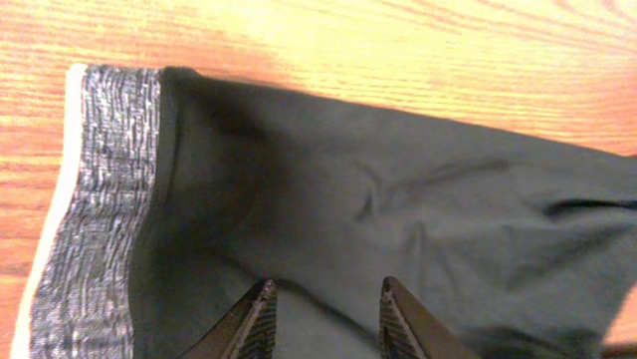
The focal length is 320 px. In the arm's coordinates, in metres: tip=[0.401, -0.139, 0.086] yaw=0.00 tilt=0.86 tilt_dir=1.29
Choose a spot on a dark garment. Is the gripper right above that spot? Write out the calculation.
Dark garment: at (325, 194)
Where the gripper would land: (266, 298)
Error right in the picture ≈ 0.034 m
Error up in the picture ≈ 0.063 m
Picture right, in the arm's axes = (cos(yaw), sin(yaw)) = (cos(0.00), sin(0.00)) = (1.000, 0.000)
Picture up, in the arm's axes = (-sin(yaw), cos(yaw)) = (0.000, 1.000)
Move = error right * picture right + error up * picture up = 0.034 * (1.000, 0.000) + 0.063 * (0.000, 1.000) = (0.034, 0.063) m
Goal = tip + move = (0.401, -0.139) + (0.034, 0.063) = (0.435, -0.076) m
Distance to move = sqrt(0.034^2 + 0.063^2) = 0.072 m
Lined up (within 0.02 m)? 0.072 >= 0.02, so no
